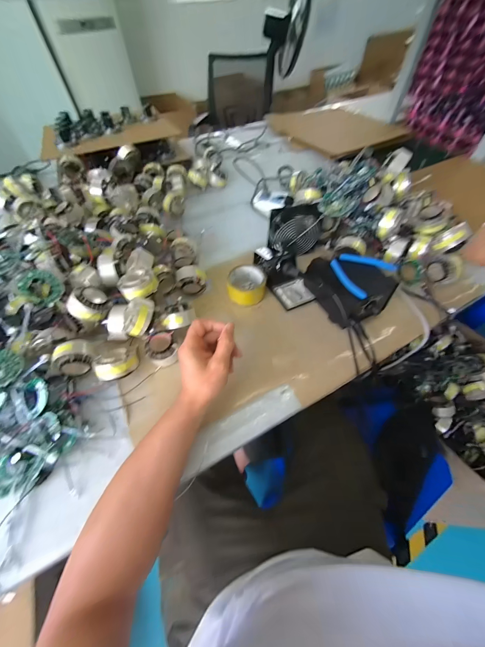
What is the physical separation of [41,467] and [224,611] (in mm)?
345

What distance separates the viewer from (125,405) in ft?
1.386

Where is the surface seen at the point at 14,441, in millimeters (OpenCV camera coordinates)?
(-336, 174, 362)

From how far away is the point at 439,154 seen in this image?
1.095m

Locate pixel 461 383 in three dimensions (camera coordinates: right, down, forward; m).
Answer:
(0.661, 0.183, 0.742)

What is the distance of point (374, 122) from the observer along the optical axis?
1124mm

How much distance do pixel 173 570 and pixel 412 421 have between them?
0.578m

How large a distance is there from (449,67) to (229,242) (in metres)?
1.737

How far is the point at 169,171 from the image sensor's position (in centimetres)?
83.2

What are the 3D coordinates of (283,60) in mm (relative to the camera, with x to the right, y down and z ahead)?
(307, -1951, 1821)

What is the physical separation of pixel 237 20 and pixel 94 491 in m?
2.848

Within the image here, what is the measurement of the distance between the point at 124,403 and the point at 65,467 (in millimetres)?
112

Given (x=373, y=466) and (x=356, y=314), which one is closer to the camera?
(x=356, y=314)

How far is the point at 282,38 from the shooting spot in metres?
1.758

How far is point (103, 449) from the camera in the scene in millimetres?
382

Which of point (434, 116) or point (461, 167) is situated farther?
point (434, 116)

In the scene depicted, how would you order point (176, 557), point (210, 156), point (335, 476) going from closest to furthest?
point (176, 557)
point (335, 476)
point (210, 156)

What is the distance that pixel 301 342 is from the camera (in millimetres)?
568

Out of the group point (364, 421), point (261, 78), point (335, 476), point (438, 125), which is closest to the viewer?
point (335, 476)

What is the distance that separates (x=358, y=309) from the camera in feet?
1.561

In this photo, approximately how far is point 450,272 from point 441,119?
1.016 metres

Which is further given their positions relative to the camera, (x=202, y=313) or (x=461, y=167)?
(x=461, y=167)

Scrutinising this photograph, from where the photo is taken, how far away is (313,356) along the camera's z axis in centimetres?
55.9
